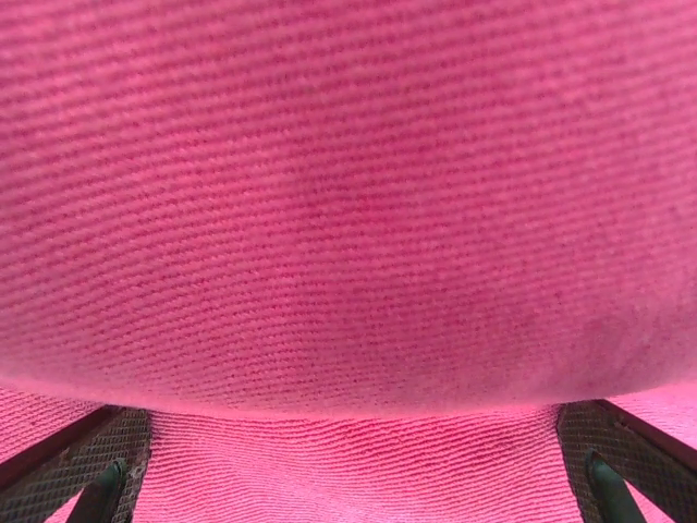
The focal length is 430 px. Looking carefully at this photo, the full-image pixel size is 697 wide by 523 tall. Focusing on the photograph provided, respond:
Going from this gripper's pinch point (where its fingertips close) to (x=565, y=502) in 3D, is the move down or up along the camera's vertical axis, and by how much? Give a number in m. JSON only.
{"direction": "down", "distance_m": 0.023}

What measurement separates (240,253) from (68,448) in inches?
1.74

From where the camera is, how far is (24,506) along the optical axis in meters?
0.06

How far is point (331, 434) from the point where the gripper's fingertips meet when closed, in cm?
0.8

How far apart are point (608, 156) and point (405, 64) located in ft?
0.10

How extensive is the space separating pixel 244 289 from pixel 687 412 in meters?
0.10

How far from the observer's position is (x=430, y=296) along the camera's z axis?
67 mm

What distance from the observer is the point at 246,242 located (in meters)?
0.06

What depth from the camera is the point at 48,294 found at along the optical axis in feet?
0.21

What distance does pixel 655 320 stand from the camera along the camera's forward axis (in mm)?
71

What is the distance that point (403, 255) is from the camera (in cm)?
6.4

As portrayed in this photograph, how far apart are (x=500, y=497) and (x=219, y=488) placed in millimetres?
67

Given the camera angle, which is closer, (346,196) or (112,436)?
(346,196)

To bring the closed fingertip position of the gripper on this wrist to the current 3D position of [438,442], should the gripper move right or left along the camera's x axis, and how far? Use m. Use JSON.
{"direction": "right", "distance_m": 0.020}

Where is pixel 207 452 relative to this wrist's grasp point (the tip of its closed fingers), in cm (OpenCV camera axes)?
(-3.4, 1.0, 0.2)

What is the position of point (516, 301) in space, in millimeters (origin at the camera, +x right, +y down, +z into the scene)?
(27, 6, 67)

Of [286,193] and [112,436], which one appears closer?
[286,193]

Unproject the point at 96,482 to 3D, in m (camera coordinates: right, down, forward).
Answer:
(-0.049, 0.042, 0.082)

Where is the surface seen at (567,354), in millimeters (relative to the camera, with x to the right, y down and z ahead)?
(38, 15, 74)

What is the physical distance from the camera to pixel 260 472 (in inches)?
3.92

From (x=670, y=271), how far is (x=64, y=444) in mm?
101

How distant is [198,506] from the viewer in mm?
102

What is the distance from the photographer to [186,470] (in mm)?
99
